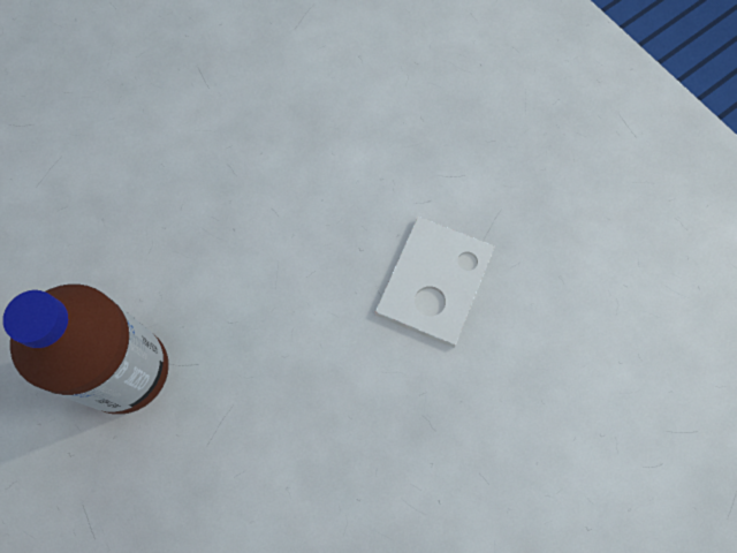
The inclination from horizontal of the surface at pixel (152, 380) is 90°.
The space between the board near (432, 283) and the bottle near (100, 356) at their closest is 0.16 metres.
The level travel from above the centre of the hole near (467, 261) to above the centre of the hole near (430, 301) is 0.04 metres.
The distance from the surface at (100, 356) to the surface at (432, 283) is 0.24 metres.
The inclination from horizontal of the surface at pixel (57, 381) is 55°.
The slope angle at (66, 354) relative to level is 55°.
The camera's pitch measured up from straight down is 19°.
